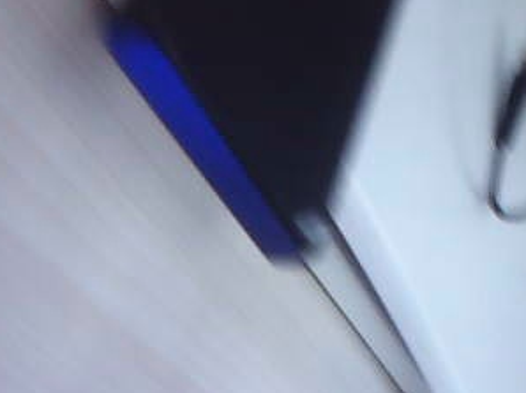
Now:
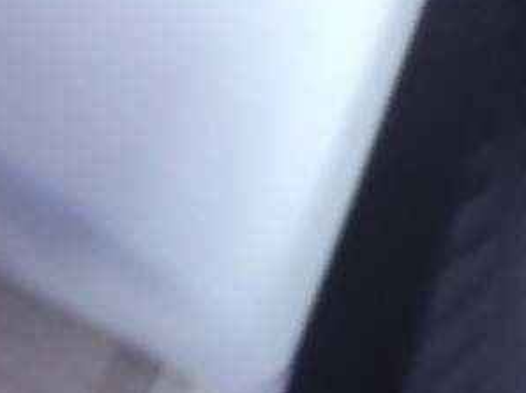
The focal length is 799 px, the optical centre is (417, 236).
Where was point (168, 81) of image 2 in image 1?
out of view
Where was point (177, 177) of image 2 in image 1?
out of view
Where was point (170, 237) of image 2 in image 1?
out of view
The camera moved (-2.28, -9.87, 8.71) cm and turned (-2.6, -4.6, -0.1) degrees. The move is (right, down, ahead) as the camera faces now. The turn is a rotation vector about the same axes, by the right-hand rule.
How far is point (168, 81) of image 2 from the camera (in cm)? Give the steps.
In image 1: out of view, so can't triangulate
Depth by eye: about 6.5 cm
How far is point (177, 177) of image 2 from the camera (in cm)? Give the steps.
In image 1: out of view, so can't triangulate
Depth by eye: about 6.7 cm
